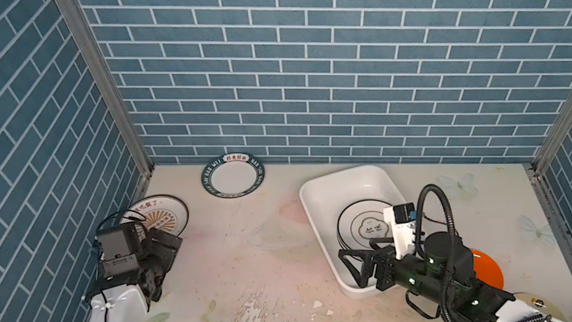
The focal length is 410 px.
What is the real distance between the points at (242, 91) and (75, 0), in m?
0.403
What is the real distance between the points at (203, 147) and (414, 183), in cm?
63.5
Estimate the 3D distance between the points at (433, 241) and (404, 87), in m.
0.574
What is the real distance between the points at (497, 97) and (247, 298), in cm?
82.7
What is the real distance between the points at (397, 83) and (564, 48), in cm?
40.5
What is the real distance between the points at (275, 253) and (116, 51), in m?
0.630
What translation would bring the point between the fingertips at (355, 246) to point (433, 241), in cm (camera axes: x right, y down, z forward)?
10.9, -2.5, -15.6
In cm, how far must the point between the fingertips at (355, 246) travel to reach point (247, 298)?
33.4
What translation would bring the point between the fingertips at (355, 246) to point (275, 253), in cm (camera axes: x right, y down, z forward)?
-18.5, 4.6, 27.5
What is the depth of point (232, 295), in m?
0.977
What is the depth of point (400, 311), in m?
0.951
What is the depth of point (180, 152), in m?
1.269
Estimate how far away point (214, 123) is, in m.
1.175
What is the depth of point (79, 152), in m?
0.963
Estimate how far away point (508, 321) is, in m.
0.564
